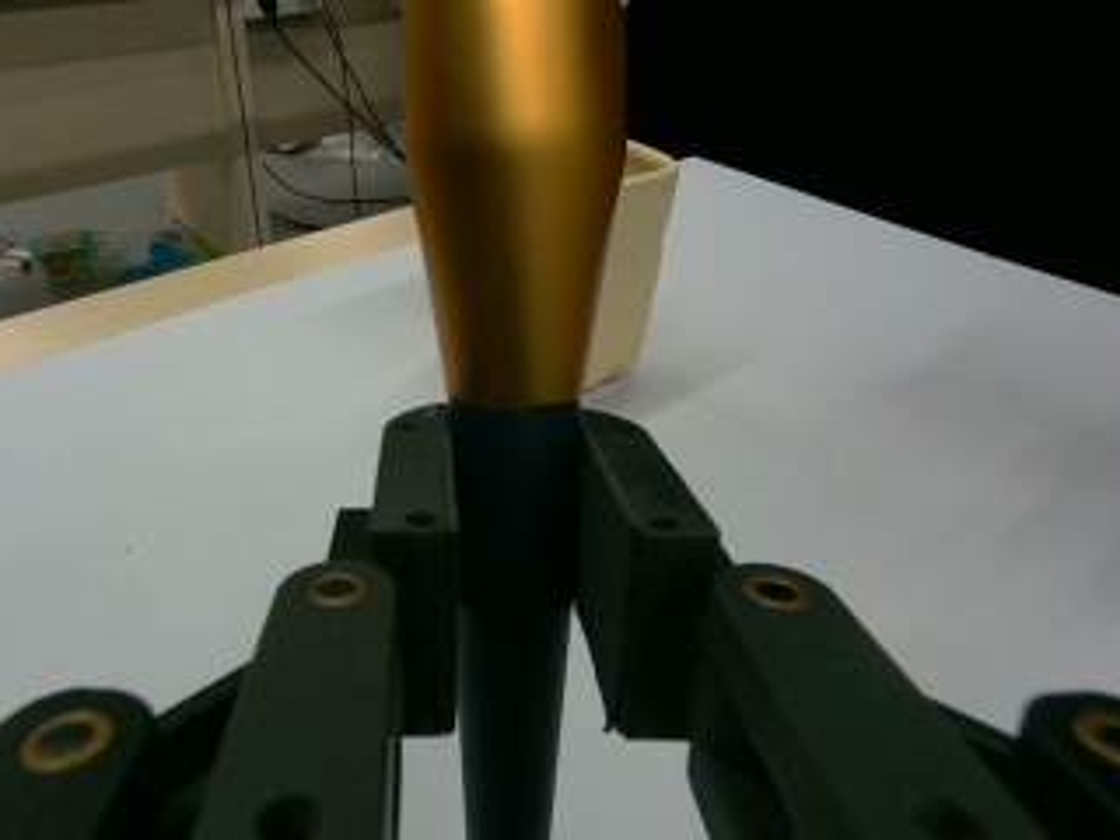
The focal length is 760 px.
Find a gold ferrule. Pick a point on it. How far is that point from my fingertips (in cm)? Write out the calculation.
Where the fingertips would meet: at (512, 471), depth ≈ 11.4 cm
Gold ferrule: at (516, 138), depth ≈ 7.5 cm
Forward = object depth - fingertip depth = 7.5 - 11.4 = -3.9 cm
Right of the fingertips ≈ -0.3 cm
Down from the fingertips ≈ -3.5 cm
Distance = sqrt(forward^2 + right^2 + down^2) = sqrt((-3.9)^2 + (-0.3)^2 + (-3.5)^2) = 5.2 cm
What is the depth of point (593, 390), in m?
0.386
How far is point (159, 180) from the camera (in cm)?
230.3
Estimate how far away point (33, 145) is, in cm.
137.3
